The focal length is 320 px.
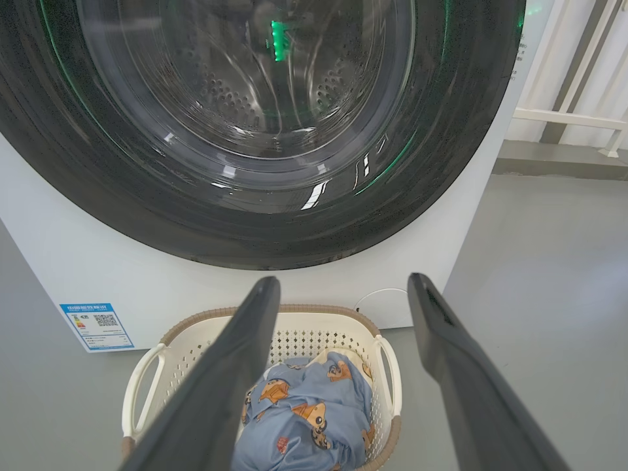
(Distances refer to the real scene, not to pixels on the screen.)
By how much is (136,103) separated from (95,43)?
0.191 feet

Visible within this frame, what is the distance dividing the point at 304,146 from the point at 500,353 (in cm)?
50.5

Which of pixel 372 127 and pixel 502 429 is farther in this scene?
pixel 372 127

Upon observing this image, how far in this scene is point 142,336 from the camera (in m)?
0.518

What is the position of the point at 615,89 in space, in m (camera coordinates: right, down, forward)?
(1.205, -0.586, 1.101)

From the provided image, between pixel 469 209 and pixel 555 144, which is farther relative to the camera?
pixel 555 144

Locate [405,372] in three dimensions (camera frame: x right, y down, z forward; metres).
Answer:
(0.152, 0.229, 0.524)

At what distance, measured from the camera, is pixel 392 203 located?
14.44 inches

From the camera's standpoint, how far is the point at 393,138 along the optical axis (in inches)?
13.54

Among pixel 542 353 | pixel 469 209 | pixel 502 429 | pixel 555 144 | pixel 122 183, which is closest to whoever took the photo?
pixel 502 429

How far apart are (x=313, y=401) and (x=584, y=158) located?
1503mm

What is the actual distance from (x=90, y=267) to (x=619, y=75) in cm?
170.4

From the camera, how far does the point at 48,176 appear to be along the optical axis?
12.74 inches

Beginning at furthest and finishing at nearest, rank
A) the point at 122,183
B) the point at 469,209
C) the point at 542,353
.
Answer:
the point at 542,353 → the point at 469,209 → the point at 122,183

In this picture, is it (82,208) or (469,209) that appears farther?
(469,209)

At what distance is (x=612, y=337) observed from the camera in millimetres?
585

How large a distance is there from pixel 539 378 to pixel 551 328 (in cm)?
14.6

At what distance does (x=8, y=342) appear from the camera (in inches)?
22.08

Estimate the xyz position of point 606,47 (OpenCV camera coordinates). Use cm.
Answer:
(109.7, -71.3, 102.8)

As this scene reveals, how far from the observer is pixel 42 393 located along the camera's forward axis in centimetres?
49.7

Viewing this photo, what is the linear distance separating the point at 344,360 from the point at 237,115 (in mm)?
349

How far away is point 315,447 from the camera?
37.1 centimetres

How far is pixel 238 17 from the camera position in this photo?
1.028ft
